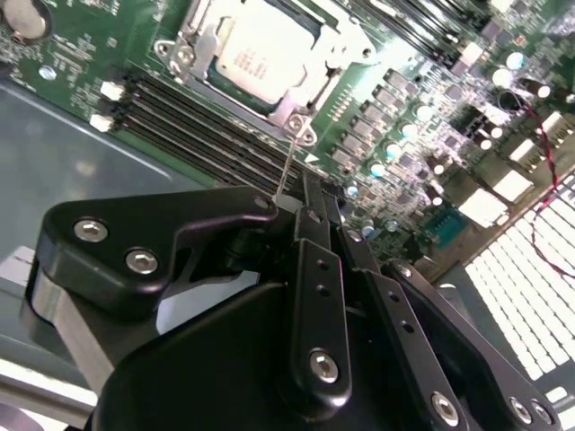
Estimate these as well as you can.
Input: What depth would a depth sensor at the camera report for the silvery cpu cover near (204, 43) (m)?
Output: Maybe 0.183m.
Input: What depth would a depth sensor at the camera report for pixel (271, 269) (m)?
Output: Maybe 0.110m.
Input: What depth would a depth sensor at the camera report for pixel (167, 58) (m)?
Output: Maybe 0.192m.
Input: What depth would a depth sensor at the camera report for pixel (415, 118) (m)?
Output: Maybe 0.205m.
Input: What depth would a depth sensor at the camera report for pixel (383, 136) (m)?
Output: Maybe 0.212m.
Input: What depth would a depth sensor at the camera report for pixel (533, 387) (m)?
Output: Maybe 0.087m.
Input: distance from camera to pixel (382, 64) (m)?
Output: Somewhere near 0.191m.
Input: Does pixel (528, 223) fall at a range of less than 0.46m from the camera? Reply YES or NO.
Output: YES
